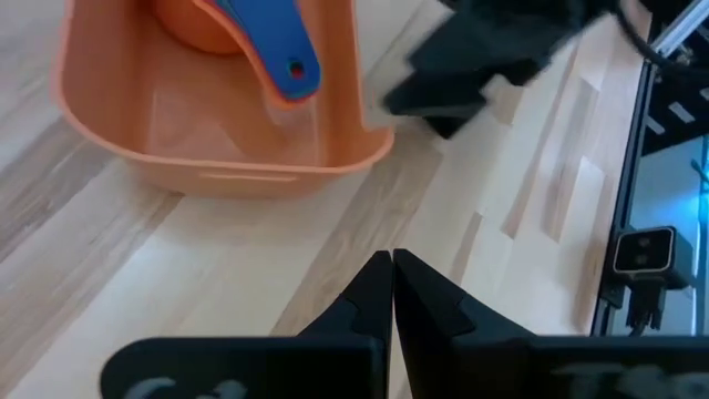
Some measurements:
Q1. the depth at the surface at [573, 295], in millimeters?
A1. ~315mm

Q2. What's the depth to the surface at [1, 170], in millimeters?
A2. ~183mm

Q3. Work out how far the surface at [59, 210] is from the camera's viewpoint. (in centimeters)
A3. ~18.7cm

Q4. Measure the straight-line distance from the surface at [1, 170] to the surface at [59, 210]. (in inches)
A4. ~1.3in

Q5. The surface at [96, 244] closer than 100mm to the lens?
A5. no

